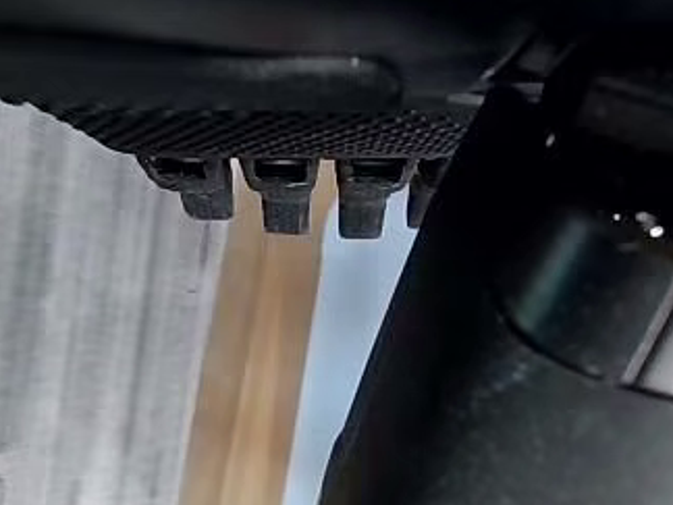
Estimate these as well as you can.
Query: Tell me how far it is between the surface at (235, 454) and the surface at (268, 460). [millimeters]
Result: 57mm.
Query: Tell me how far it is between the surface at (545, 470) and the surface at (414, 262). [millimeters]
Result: 27mm.
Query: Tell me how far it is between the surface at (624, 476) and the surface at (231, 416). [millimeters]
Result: 720mm.
